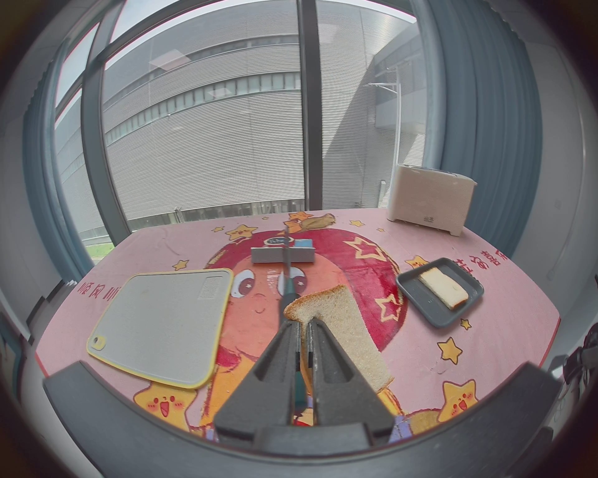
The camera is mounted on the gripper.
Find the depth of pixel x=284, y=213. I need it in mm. 521
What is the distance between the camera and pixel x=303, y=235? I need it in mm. 390
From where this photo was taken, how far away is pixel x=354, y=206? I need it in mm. 885
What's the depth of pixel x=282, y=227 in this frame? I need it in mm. 435
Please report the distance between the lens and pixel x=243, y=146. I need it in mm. 726
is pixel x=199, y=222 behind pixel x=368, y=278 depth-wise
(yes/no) Yes
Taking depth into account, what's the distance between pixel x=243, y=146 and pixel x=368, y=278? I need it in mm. 812
